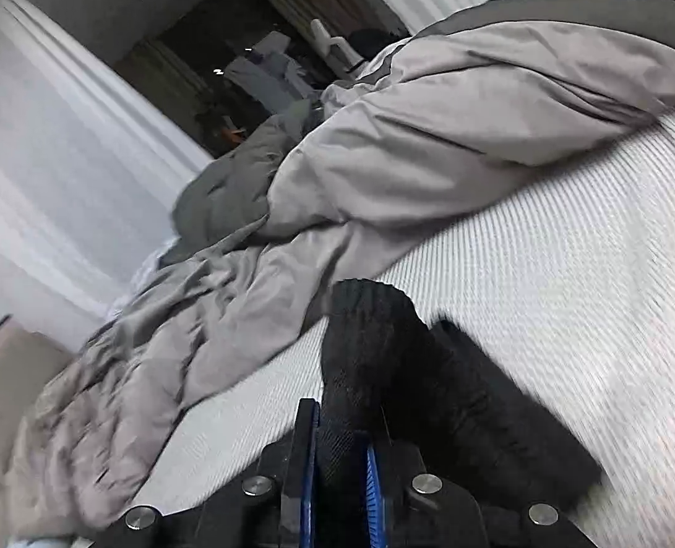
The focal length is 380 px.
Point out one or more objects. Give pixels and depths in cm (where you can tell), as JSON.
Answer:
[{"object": "pants", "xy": [476, 399]}, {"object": "bed cover", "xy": [630, 294], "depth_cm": 22.3}]

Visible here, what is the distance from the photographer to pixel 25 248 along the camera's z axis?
1622 mm

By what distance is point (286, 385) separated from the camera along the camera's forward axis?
50.9 cm

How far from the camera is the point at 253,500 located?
0.069 m

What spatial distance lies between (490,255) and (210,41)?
437.4cm

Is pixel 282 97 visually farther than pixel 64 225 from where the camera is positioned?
Yes

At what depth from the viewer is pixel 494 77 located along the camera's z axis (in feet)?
1.120

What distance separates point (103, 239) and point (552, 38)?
2.068m

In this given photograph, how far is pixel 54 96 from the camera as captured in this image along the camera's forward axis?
1.373m

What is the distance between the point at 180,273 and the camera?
755 mm

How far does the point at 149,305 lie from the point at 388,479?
0.799 meters

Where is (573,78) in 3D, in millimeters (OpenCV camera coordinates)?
(233, -203, 290)

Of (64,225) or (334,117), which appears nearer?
(334,117)

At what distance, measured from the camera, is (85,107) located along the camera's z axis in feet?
4.689

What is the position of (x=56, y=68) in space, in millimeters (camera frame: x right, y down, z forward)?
(-1336, -1054, 1263)

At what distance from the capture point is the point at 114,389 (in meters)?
0.823

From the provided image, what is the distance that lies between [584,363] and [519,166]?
0.249 m

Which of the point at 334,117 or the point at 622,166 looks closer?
the point at 622,166
